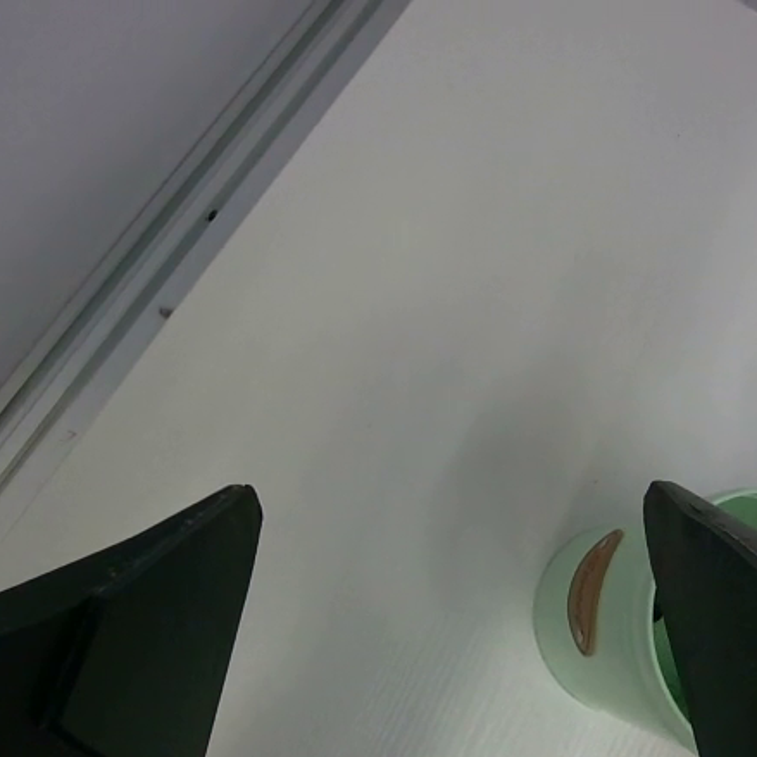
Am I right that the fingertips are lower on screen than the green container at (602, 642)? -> Nope
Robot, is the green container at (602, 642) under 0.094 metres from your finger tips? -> Nope
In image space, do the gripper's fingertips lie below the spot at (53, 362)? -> Yep
